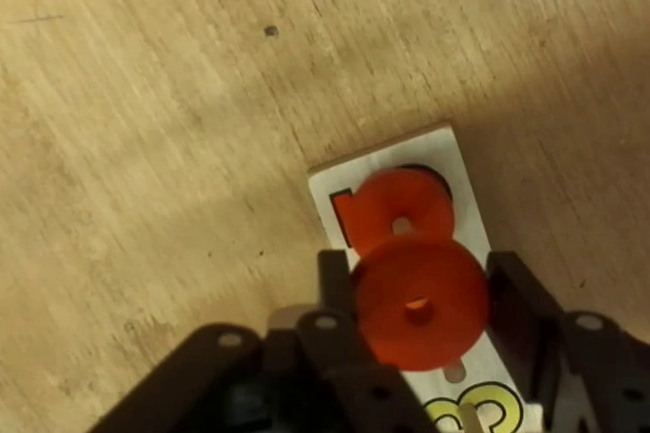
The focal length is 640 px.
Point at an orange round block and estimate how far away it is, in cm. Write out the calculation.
Position in the image: (419, 278)
Opposite edges: (413, 233), (431, 368)
Size in the image = √((431 − 413)² + (368 − 233)²) = 136 px
True size ≈ 3.6 cm
Depth = focal length × true size ÷ size in the image = 640 × 3.6 ÷ 136 = 16.9 cm
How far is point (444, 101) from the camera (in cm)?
22.9
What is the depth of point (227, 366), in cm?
11.0
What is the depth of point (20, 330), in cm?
26.4
